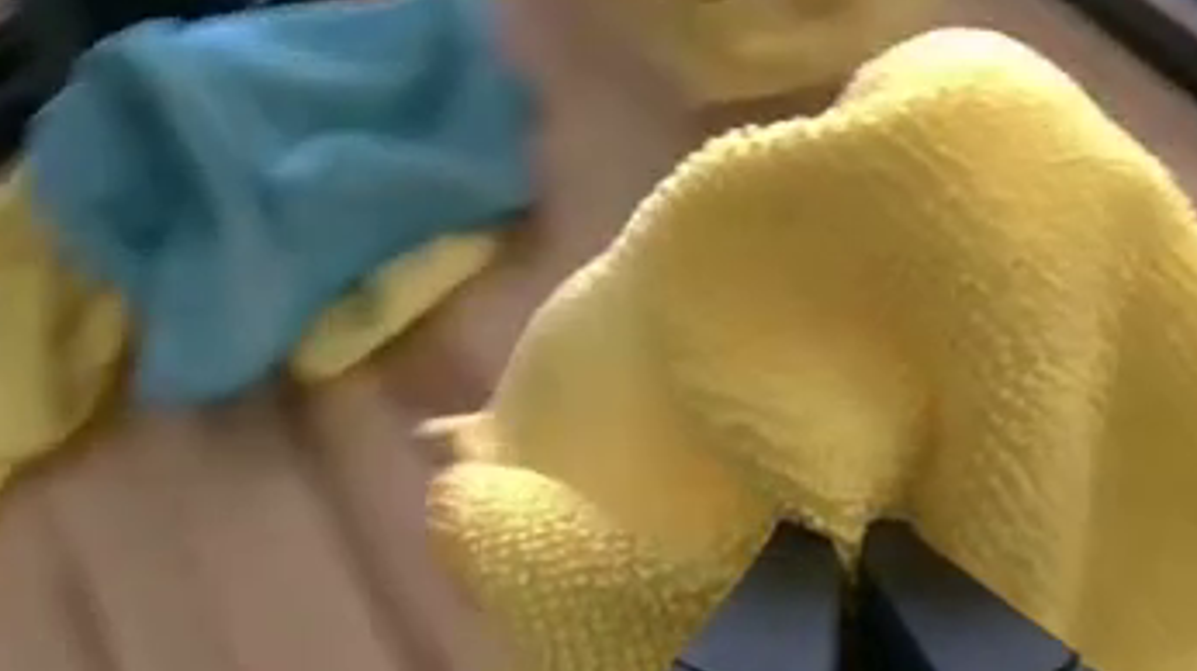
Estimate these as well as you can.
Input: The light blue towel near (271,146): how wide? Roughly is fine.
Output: 12 centimetres
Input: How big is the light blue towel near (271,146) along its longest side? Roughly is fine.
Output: 21 centimetres
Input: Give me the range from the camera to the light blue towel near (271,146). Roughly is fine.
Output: 44 centimetres
